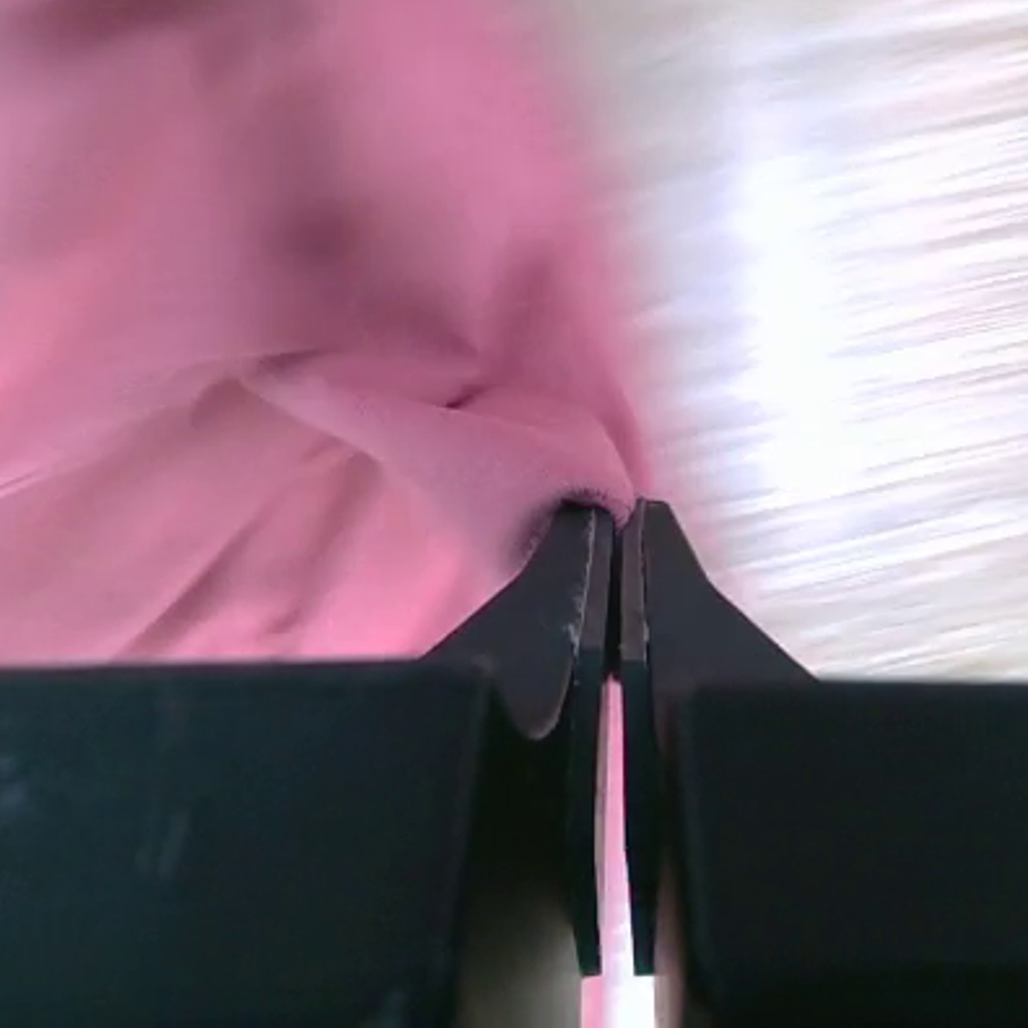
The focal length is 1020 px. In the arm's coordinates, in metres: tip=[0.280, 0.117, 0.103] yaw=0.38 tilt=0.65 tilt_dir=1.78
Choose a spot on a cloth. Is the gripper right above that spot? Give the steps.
Cloth: at (214, 354)
Going straight down, the gripper lands at: (575, 385)
Error right in the picture: about -0.079 m
Error up in the picture: about 0.011 m
Picture right, in the arm's axes = (cos(yaw), sin(yaw)) = (cos(0.38), sin(0.38)) = (0.929, 0.371)
Picture up, in the arm's axes = (-sin(yaw), cos(yaw)) = (-0.371, 0.929)
Move = error right * picture right + error up * picture up = -0.079 * (0.929, 0.371) + 0.011 * (-0.371, 0.929) = (-0.077, -0.019) m
New position = tip + move = (0.280, 0.117) + (-0.077, -0.019) = (0.203, 0.098) m
Distance to move = sqrt((-0.077)^2 + (-0.019)^2) = 0.079 m
Lined up (within 0.02 m)? 0.079 >= 0.02, so no
